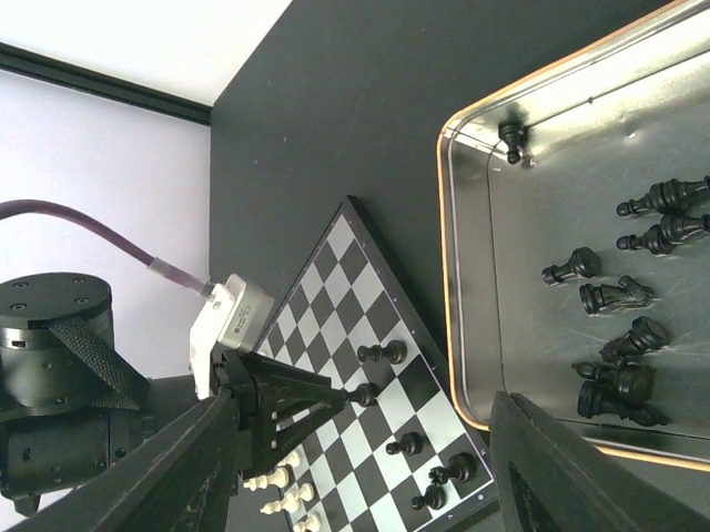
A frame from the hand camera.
Q: What's the distance from my viewpoint to the tin at pixel (533, 211) (cm)?
A: About 27.1 cm.
Q: What's the camera's distance to point (350, 108) (cm)?
A: About 44.6 cm.
Q: Please determine whether point (270, 509) is closer to the camera than point (690, 231).
A: No.
